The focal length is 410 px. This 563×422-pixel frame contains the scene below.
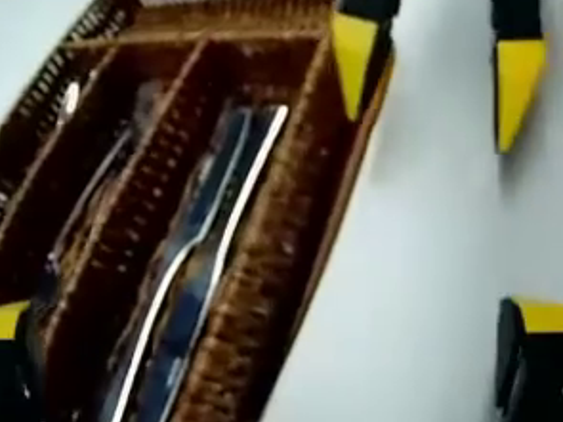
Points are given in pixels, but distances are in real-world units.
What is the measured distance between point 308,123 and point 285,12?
0.15m

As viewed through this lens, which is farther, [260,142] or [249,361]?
[260,142]

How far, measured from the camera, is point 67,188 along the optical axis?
0.852 feet

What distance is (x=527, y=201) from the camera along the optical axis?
181mm

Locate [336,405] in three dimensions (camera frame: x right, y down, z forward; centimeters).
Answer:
(2.6, 9.0, 17.0)

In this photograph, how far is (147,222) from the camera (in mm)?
228

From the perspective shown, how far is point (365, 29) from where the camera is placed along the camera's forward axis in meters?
0.15

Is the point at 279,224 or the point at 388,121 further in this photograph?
the point at 388,121

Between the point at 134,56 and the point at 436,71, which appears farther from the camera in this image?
the point at 134,56

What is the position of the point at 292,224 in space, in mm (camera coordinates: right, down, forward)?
(5, 6, 189)

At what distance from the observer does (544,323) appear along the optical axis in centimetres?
8.5

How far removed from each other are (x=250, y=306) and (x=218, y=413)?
2.11 inches

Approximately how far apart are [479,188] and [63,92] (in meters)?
0.33

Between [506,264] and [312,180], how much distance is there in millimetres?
106

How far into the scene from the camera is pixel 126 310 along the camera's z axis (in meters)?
0.22

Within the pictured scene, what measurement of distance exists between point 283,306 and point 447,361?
0.270 ft

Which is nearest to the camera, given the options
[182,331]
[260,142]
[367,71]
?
[367,71]

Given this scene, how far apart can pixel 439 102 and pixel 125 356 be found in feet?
0.76

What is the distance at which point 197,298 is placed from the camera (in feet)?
0.69

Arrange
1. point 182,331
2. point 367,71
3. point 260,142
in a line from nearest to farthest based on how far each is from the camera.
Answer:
point 367,71 < point 182,331 < point 260,142

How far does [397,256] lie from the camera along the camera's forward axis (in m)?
0.19

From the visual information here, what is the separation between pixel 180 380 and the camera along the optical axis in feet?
0.62

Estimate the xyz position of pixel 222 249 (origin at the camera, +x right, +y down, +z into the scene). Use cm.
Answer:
(-3.2, 2.1, 21.7)
